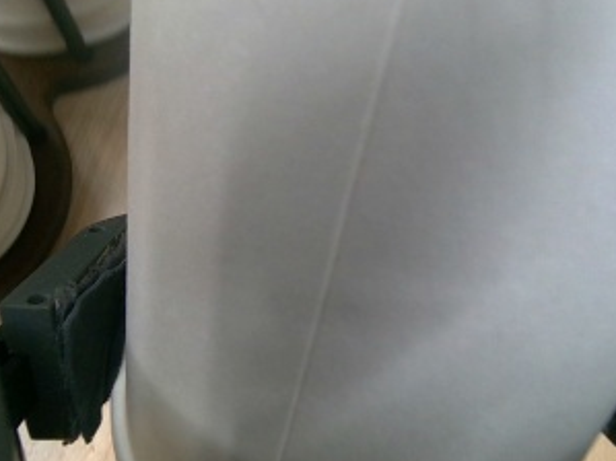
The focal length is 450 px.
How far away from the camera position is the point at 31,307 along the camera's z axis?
63 mm

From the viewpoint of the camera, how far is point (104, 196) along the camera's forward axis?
0.543 ft

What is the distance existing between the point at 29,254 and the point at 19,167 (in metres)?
0.029

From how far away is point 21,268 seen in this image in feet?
0.469

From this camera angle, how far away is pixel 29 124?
145mm

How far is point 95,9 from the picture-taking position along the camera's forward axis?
6.06 inches

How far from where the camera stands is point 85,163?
0.167m

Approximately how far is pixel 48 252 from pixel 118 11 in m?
0.093

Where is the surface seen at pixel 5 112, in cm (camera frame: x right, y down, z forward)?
(-9.4, -3.7, 13.1)

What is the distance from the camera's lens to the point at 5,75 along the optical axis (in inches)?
4.89

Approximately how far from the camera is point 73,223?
0.526ft

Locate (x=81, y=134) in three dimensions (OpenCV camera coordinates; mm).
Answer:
(-89, -38, 170)

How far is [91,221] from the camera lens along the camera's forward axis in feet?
0.532

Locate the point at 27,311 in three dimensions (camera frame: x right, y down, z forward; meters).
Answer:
(-0.042, 0.012, 0.063)

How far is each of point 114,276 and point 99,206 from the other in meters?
0.099

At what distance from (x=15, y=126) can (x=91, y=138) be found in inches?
1.29
